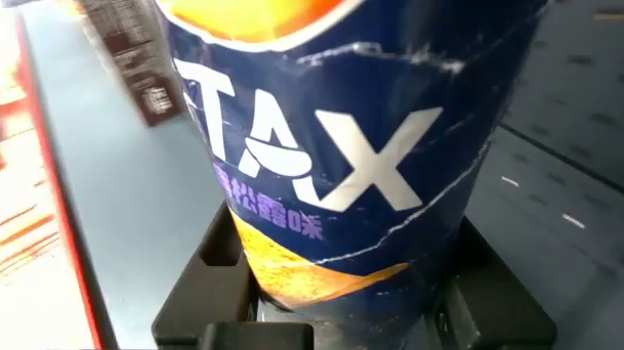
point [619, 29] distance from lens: 6.6 in
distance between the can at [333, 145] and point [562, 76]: 8.5 in
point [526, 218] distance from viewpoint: 10.3 in
